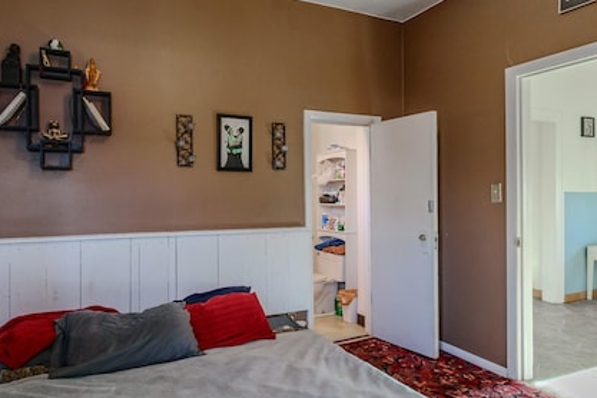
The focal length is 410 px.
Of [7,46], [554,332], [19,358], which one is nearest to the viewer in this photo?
[19,358]

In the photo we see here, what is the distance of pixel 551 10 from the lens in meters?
2.67

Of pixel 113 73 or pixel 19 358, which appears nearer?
pixel 19 358

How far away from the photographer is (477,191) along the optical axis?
3.20 m

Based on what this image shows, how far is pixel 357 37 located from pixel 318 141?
6.22ft

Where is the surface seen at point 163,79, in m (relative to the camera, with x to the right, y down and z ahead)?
(-0.94, -0.84, 2.76)

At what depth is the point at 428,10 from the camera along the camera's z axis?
11.6ft

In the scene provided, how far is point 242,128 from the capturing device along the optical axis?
10.00 feet

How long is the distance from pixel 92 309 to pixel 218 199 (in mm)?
1124

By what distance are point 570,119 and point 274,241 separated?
3.97m

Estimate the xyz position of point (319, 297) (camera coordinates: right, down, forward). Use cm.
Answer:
(21, 106, 457)

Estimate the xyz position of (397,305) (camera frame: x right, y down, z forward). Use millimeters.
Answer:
(813, 888, 3585)

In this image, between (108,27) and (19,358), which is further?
(108,27)

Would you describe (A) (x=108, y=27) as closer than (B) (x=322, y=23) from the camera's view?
Yes

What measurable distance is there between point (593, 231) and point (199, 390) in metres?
5.28

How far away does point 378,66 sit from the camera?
12.2 feet

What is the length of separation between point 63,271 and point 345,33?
2843 millimetres

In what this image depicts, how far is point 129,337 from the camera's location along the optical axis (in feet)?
6.24

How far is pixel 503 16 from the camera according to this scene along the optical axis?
2.94m

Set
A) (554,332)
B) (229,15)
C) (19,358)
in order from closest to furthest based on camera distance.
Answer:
(19,358) → (229,15) → (554,332)

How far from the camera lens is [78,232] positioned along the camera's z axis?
98.4 inches

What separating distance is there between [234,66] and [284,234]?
1.33 m

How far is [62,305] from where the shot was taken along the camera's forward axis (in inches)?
95.7
